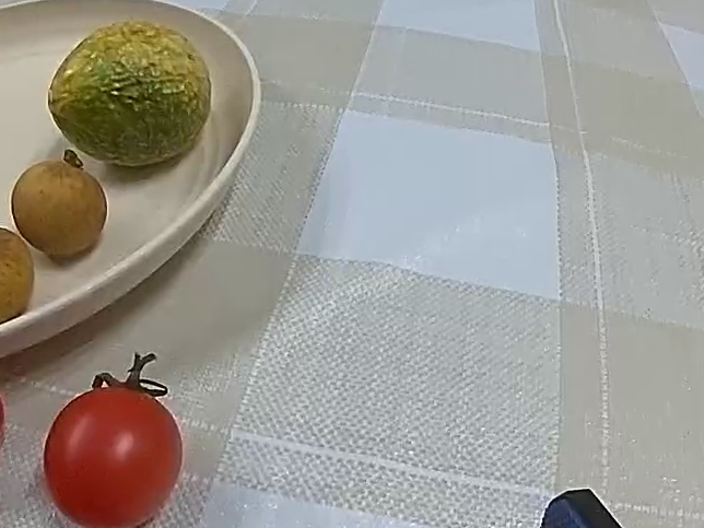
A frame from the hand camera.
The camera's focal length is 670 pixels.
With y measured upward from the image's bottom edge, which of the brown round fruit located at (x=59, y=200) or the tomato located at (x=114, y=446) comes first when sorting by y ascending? the tomato
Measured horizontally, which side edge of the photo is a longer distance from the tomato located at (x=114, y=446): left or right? right
